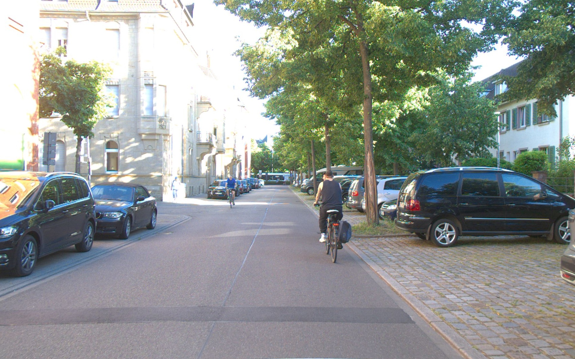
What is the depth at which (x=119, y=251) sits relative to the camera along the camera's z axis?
11.0 meters

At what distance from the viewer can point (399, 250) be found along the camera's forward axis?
10825 mm

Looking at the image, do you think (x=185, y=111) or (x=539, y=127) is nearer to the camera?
(x=539, y=127)

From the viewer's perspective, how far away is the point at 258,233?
14456 mm

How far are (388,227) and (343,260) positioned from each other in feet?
15.6

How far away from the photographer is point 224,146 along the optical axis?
5551 centimetres

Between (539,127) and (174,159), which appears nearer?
(539,127)

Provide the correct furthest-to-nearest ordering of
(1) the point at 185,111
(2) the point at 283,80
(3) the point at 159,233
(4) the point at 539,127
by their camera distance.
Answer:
(1) the point at 185,111 > (4) the point at 539,127 > (3) the point at 159,233 > (2) the point at 283,80

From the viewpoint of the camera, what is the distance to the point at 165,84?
32.9 m

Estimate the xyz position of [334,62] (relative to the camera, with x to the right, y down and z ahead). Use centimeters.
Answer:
(145, -341, 1506)

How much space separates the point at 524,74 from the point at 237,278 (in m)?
9.36

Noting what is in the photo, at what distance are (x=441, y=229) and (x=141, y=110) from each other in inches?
1000

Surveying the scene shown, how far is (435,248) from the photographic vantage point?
10.9 metres

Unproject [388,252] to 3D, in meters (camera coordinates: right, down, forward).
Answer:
(2.15, 1.49, 10.51)

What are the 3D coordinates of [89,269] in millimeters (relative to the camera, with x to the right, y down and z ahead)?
(-3475, 1501, 8705)

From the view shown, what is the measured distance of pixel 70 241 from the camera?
9861 millimetres

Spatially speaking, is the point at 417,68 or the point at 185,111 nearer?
the point at 417,68

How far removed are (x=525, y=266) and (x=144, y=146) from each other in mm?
28073

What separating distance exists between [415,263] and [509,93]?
6.19 metres

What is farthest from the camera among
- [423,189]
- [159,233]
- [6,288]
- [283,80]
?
[159,233]

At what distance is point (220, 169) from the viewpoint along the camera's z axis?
6438 centimetres

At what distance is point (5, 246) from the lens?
298 inches

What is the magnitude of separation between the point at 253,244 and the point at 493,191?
5.89 m
